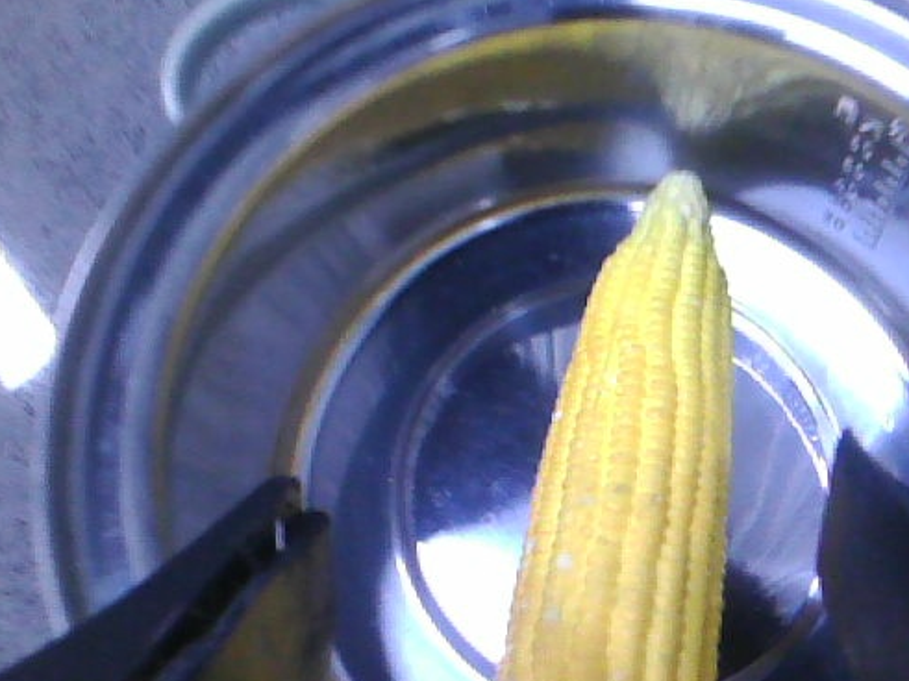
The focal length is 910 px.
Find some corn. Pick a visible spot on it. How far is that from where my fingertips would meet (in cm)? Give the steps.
Where the fingertips would meet: at (574, 537), depth ≈ 11.7 cm
Corn: at (608, 668), depth ≈ 19.3 cm
Forward = object depth - fingertip depth = 19.3 - 11.7 = 7.6 cm
Right of the fingertips ≈ 0.9 cm
Down from the fingertips ≈ 4.8 cm
Distance = sqrt(forward^2 + right^2 + down^2) = sqrt(7.6^2 + 0.9^2 + 4.8^2) = 9.0 cm
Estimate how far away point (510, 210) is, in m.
0.29
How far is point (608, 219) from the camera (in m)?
0.29
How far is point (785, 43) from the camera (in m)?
0.23
